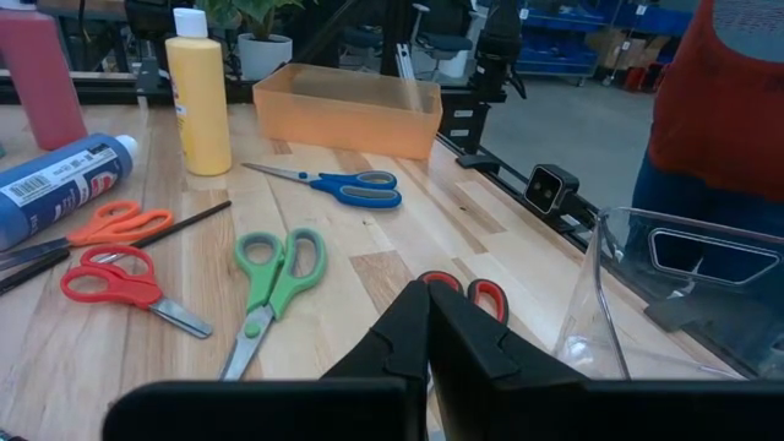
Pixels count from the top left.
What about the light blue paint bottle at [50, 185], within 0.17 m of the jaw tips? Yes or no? No.
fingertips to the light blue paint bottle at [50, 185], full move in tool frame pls 0.290 m to the left, 0.023 m down, 0.213 m forward.
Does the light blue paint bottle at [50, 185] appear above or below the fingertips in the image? Above.
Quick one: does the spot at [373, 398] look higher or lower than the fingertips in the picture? Lower.
